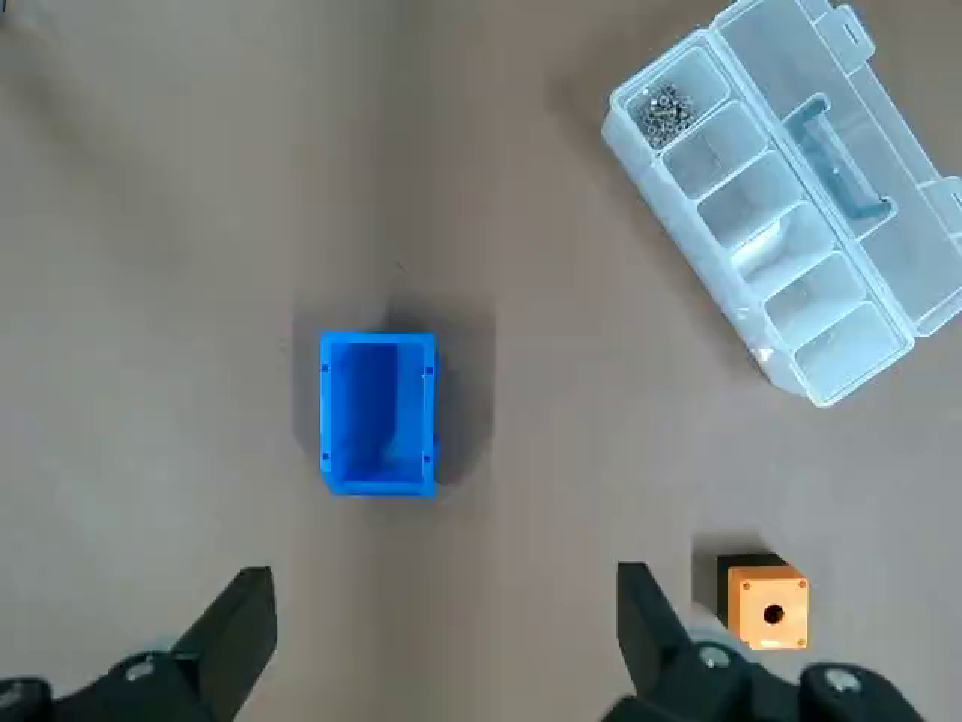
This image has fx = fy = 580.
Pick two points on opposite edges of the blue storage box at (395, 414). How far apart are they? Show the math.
Actual size ≈ 11.6 cm
Edge pixels: (321, 414), (438, 415)
Size in pixels = √((438 - 321)² + (415 - 414)²) = 117 px
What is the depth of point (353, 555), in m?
0.67
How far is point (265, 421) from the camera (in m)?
0.66
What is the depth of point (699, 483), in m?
0.65
